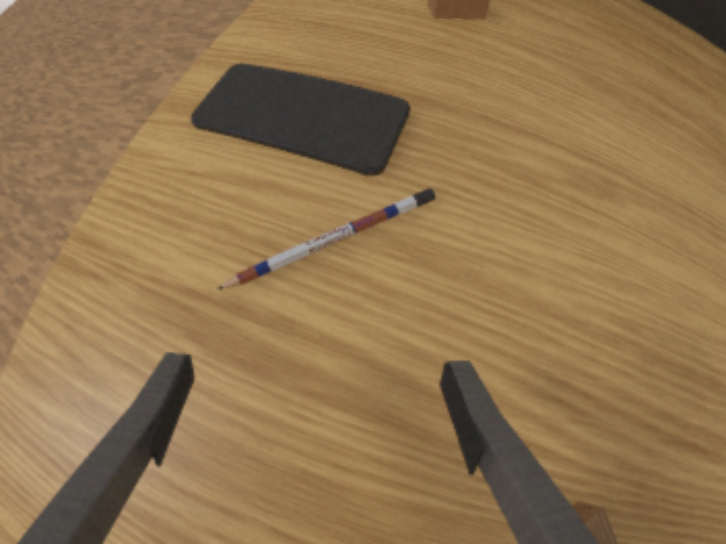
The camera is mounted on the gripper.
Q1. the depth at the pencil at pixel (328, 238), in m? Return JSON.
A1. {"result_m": 0.220}

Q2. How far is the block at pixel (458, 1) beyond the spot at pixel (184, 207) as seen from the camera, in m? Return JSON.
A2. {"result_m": 0.065}

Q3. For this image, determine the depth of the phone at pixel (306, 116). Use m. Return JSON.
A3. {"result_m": 0.253}

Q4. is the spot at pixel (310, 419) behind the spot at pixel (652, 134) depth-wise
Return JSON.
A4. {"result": false}

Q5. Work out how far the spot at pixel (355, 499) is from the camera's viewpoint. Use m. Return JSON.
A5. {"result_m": 0.175}

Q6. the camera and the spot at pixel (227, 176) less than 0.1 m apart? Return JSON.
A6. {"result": false}

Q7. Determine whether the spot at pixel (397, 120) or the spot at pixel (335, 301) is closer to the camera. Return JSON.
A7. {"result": "spot at pixel (335, 301)"}

